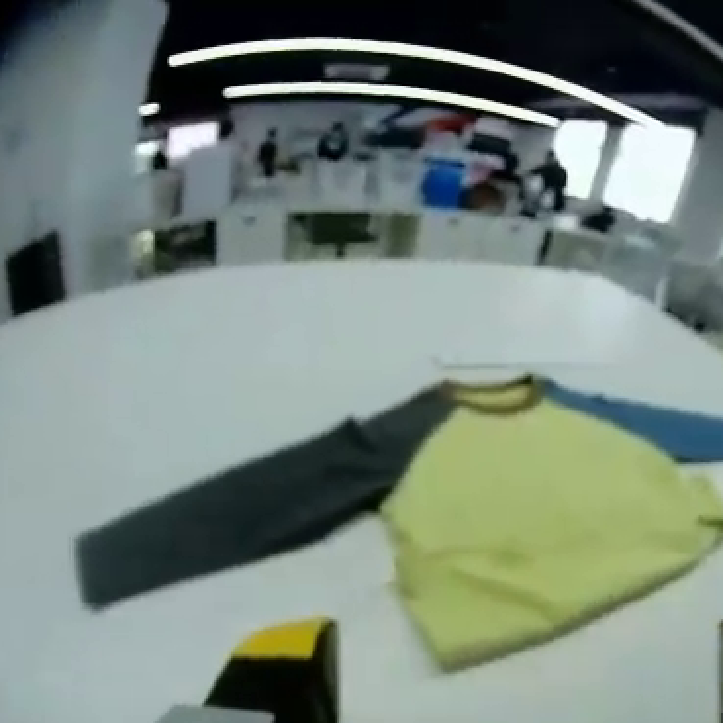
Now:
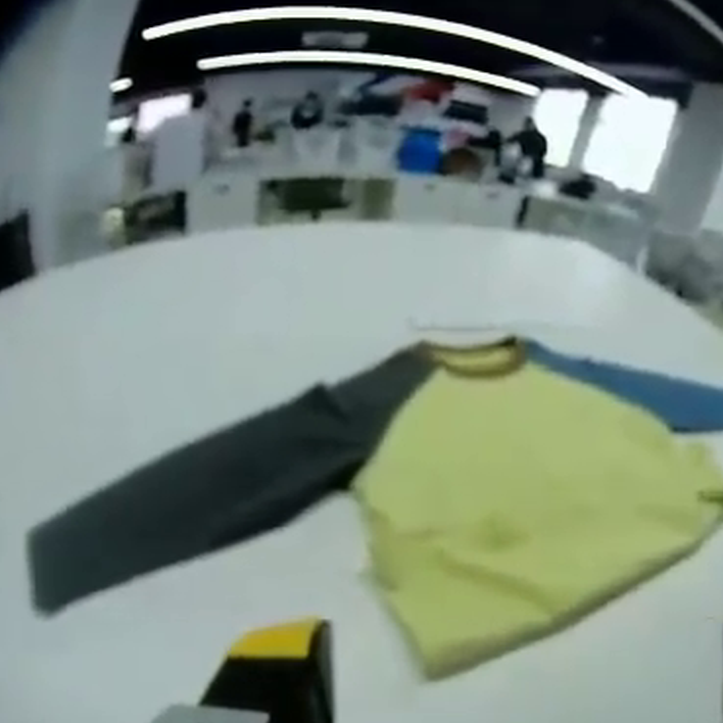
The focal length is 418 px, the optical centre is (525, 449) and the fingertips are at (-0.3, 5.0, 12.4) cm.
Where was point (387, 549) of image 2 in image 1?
[410, 564]
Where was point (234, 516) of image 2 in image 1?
[271, 532]
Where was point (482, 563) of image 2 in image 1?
[496, 577]
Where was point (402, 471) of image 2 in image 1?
[426, 497]
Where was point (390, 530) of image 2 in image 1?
[415, 548]
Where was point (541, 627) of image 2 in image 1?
[546, 633]
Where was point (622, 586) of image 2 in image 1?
[622, 599]
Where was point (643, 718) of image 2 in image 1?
[636, 714]
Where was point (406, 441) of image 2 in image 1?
[430, 471]
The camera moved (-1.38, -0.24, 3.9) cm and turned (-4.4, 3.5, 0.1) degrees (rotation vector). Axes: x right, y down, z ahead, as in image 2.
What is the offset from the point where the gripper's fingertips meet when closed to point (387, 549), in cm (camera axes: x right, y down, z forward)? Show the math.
Same point in image 1: (410, 564)
Lens distortion: too large to triangulate
Depth ≈ 25.9 cm
Right of the camera ≈ -9.1 cm
Down from the camera ≈ 6.5 cm
Offset = (right, down, depth) - fingertips = (-9.1, 6.5, 25.9) - (-0.3, 5.0, 12.4) = (-8.8, 1.5, 13.5) cm
Is that point where the fingertips would close? no
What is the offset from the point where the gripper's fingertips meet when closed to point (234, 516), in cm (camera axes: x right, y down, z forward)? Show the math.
Same point in image 1: (271, 532)
Lens distortion: too large to triangulate
Depth ≈ 23.7 cm
Right of the camera ≈ -20.4 cm
Down from the camera ≈ 4.6 cm
Offset = (right, down, depth) - fingertips = (-20.4, 4.6, 23.7) - (-0.3, 5.0, 12.4) = (-20.1, -0.4, 11.3) cm
Is that point where the fingertips would close? no
